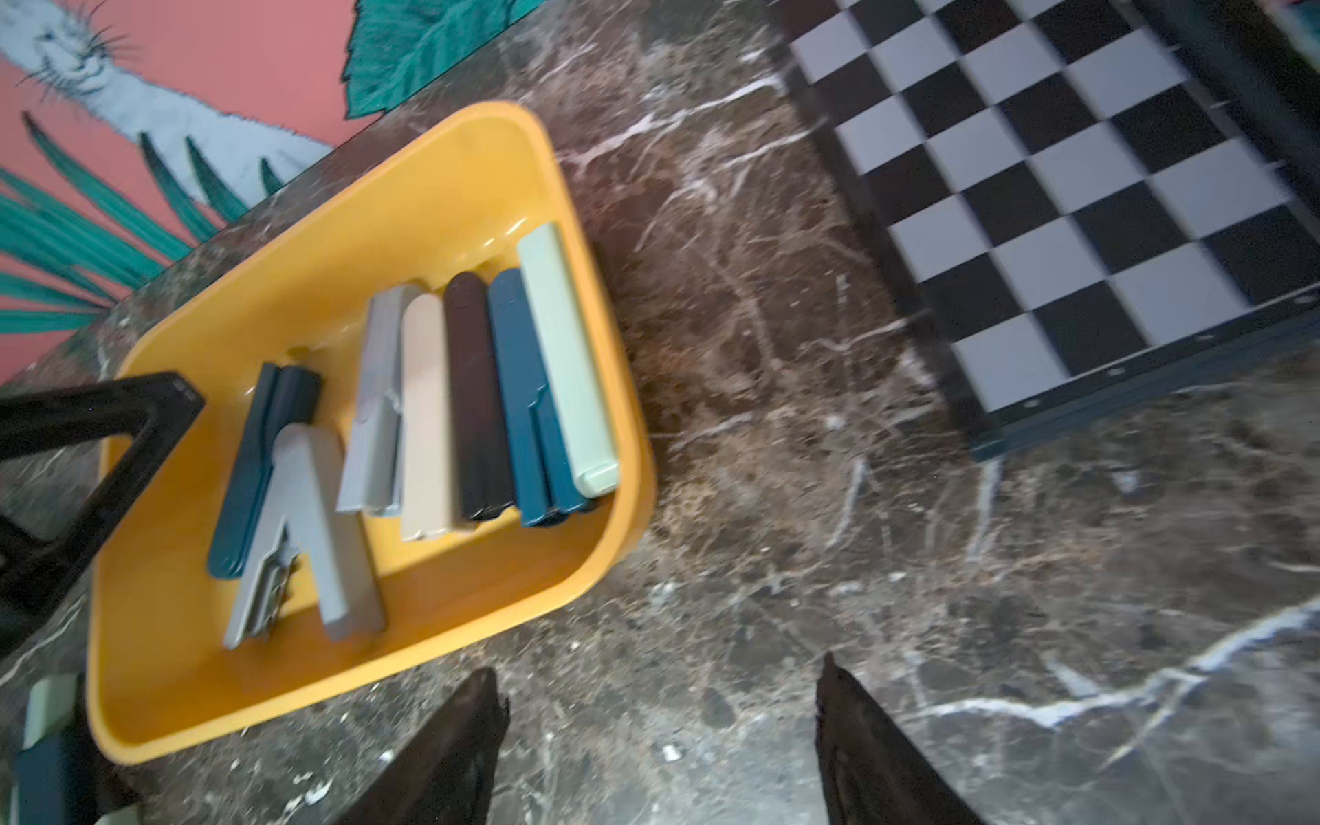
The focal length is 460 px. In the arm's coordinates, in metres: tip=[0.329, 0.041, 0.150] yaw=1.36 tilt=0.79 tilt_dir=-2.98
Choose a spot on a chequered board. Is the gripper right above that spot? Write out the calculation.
Chequered board: at (1102, 236)
Where the gripper would land: (754, 613)
Gap right in the image ≈ 0.141 m
Gap up in the image ≈ 0.135 m
Image right, in the arm's axes = (cos(yaw), sin(yaw)) = (cos(1.36), sin(1.36)) = (0.209, 0.978)
Image up, in the arm's axes = (-sin(yaw), cos(yaw)) = (-0.978, 0.209)
Move = gap right * image right + gap up * image up = 0.141 * (0.209, 0.978) + 0.135 * (-0.978, 0.209) = (-0.103, 0.166) m
New position = tip + move = (0.329, 0.041) + (-0.103, 0.166) = (0.226, 0.207) m
Distance to move = sqrt((-0.103)^2 + 0.166^2) = 0.195 m
Lined up (within 0.02 m)? 0.195 >= 0.02, so no
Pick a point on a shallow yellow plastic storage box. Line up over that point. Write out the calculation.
Shallow yellow plastic storage box: at (437, 216)
Where the gripper would land: (754, 613)
Gap right in the image ≈ -0.181 m
Gap up in the image ≈ 0.217 m
Image right, in the arm's axes = (cos(yaw), sin(yaw)) = (cos(1.36), sin(1.36)) = (0.209, 0.978)
Image up, in the arm's axes = (-sin(yaw), cos(yaw)) = (-0.978, 0.209)
Move = gap right * image right + gap up * image up = -0.181 * (0.209, 0.978) + 0.217 * (-0.978, 0.209) = (-0.250, -0.132) m
New position = tip + move = (0.329, 0.041) + (-0.250, -0.132) = (0.079, -0.091) m
Distance to move = sqrt((-0.250)^2 + (-0.132)^2) = 0.283 m
Lined up already (within 0.02 m)? 0.283 >= 0.02, so no
